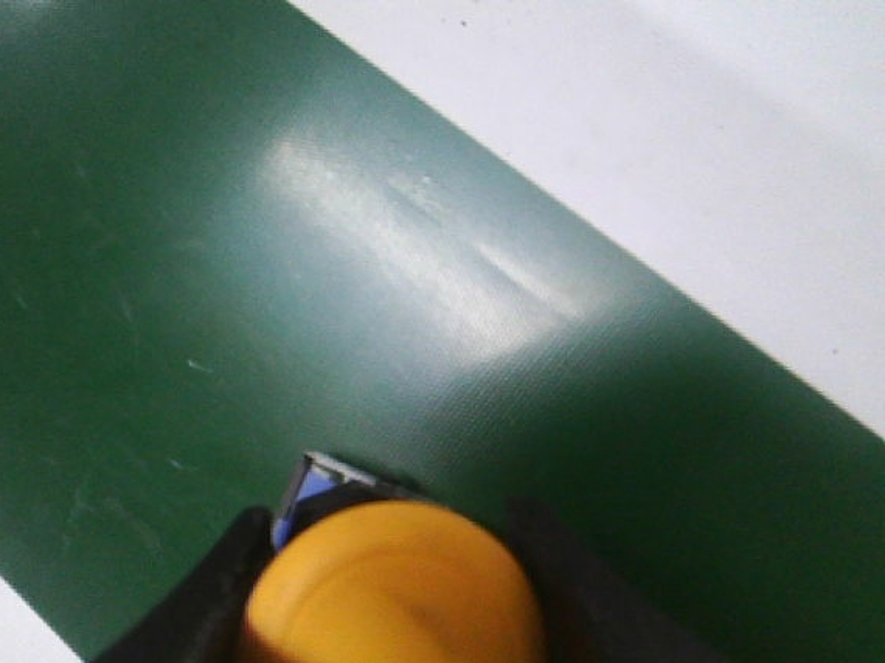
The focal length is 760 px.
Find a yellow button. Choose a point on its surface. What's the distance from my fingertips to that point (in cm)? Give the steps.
Where the fingertips would meet: at (403, 564), depth ≈ 11.7 cm
Yellow button: at (393, 629), depth ≈ 8.4 cm
Forward = object depth − fingertip depth = 8.4 − 11.7 = -3.3 cm
Right of the fingertips ≈ -0.2 cm
Down from the fingertips ≈ -0.2 cm
Total distance = √(forward² + right² + down²) = √((-3.3)² + (-0.2)² + (-0.2)²) = 3.3 cm
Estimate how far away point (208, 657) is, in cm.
7.8
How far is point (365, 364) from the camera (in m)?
0.168
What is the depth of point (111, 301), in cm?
18.3
